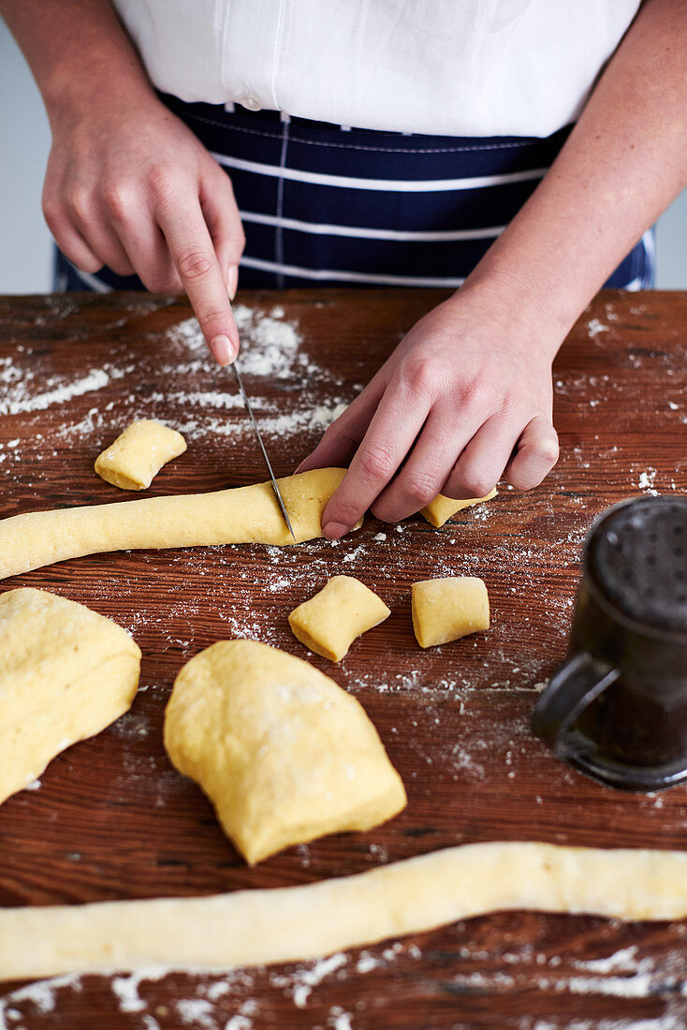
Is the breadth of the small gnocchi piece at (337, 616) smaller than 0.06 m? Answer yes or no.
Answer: Yes
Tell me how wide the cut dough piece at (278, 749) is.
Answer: 0.096 m
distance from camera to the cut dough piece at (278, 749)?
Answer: 0.403 m
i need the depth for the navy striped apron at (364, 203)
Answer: 0.597 m
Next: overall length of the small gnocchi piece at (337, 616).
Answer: 0.039 m
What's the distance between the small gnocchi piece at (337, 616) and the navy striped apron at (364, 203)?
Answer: 0.258 m
